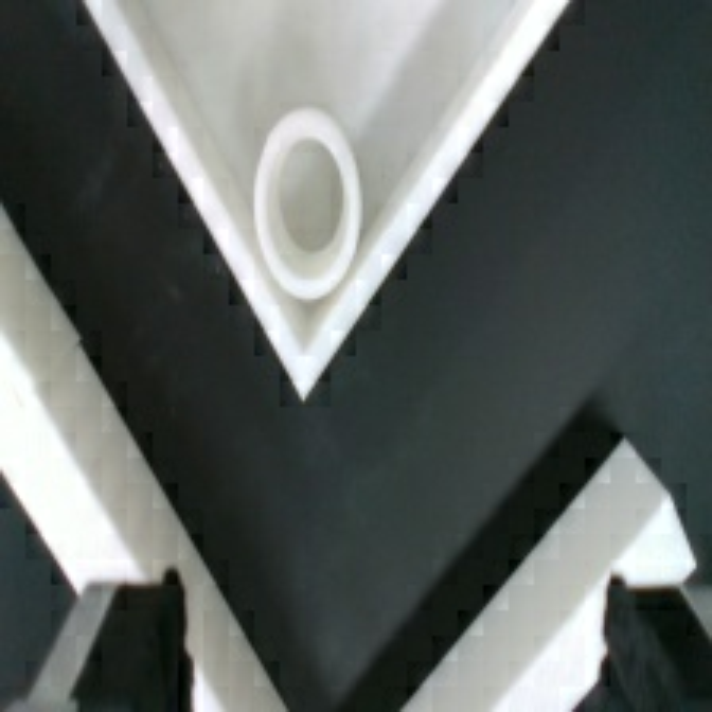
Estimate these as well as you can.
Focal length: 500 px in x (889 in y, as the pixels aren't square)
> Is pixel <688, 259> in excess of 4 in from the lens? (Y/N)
Y
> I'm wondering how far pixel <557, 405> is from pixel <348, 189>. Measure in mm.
about 99 mm
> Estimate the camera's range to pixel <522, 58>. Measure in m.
about 0.148 m
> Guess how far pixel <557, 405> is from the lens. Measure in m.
about 0.197 m
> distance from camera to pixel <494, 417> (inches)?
about 7.7 in
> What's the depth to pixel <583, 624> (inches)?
about 7.1 in
